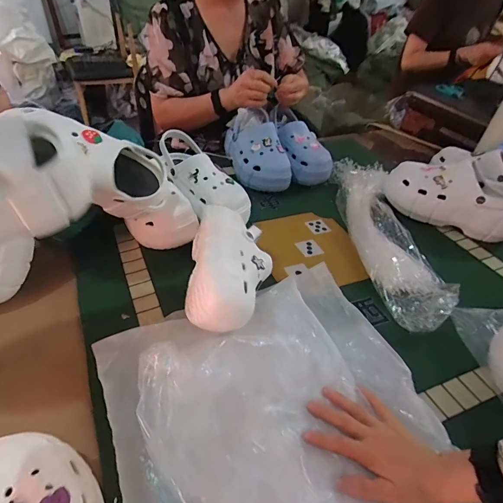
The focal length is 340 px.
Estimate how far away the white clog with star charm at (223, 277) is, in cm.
51.2
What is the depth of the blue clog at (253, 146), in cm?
83.7
